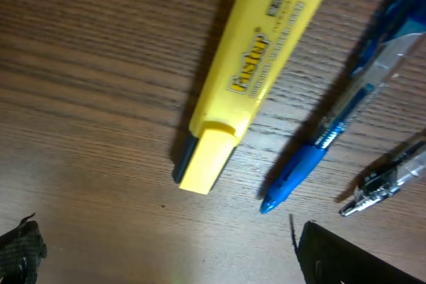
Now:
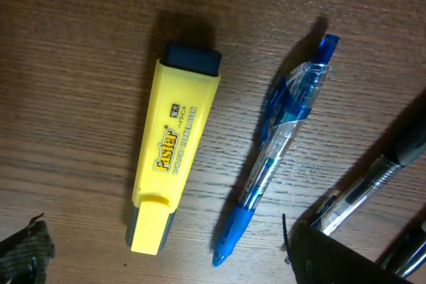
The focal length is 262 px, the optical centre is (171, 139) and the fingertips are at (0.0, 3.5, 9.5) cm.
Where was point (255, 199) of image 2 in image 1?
[334, 136]
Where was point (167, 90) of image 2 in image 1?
out of view
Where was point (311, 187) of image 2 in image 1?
[396, 129]
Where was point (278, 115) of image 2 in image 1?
[394, 27]
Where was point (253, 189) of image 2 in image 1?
[335, 124]
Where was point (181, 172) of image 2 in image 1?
[259, 95]
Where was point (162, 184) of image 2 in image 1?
[233, 109]
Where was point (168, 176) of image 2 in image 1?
[243, 98]
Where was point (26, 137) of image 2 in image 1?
[72, 44]
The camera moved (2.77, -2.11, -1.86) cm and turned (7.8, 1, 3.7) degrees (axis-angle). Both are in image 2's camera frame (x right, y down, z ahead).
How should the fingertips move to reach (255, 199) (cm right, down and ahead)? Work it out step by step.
Match in image 1: (334, 136)
Lens distortion: small
With the camera's turn undone = (334, 136) rotated by (-7.8, -1, -3.7) degrees = (329, 161)
Shift in x = 329 − 255 = 74 px
Pixels from centre = 329 − 171 = 158 px
Depth = (focal length × move right − pixels from centre × move ahead) ÷ shift = (262 × 2.77 − 158 × (-1.86)) ÷ 74 = (725.74 − (-293.88)) ÷ 74 = 1019.62 ÷ 74 = 13.8 cm
Right of the camera = (x − centre x) × depth ÷ focal length = (255 − 171) × 13.8 ÷ 262 = 4.4 cm
Down from the camera = (y − centre y) × depth ÷ focal length = (199 − 139) × 13.8 ÷ 262 = 3.2 cm
From the fingertips = (right, down, depth) − fingertips = (4.4, 3.2, 13.8) − (0.0, 3.5, 9.5) = (4.4, -0.3, 4.3) cm
Between the fingers? no
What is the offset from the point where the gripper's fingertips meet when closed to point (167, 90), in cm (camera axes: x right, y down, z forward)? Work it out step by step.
Match in image 1: out of view, so can't triangulate
Estimated depth ≈ 10.3 cm
Right of the camera = (x − centre x) × depth ÷ focal length = (167 − 171) × 10.3 ÷ 262 = -0.2 cm
Down from the camera = (y − centre y) × depth ÷ focal length = (90 − 139) × 10.3 ÷ 262 = -1.9 cm
From the fingertips = (right, down, depth) − fingertips = (-0.2, -1.9, 10.3) − (0.0, 3.5, 9.5) = (-0.2, -5.4, 0.8) cm
Between the fingers? no
